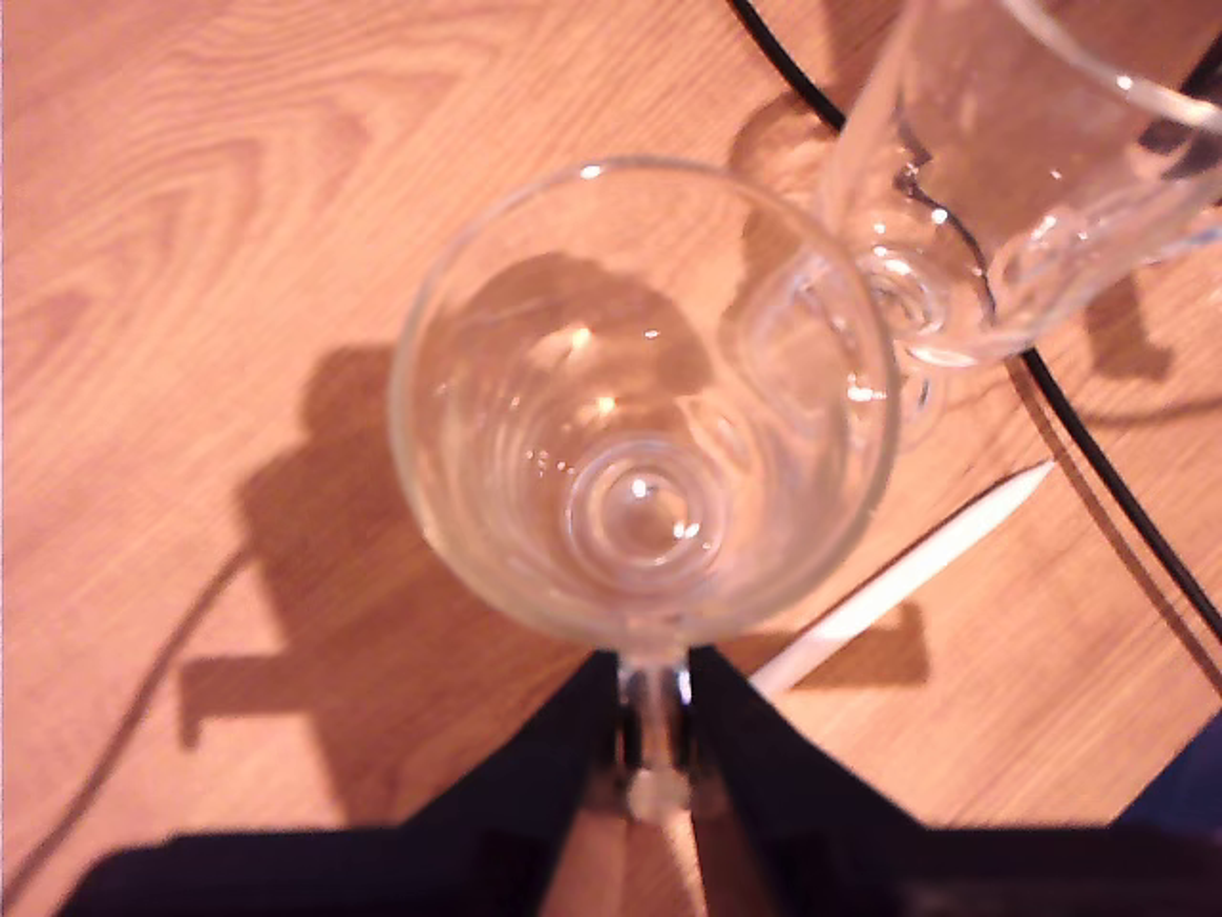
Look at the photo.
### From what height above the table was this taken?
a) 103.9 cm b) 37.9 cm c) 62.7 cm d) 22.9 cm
d

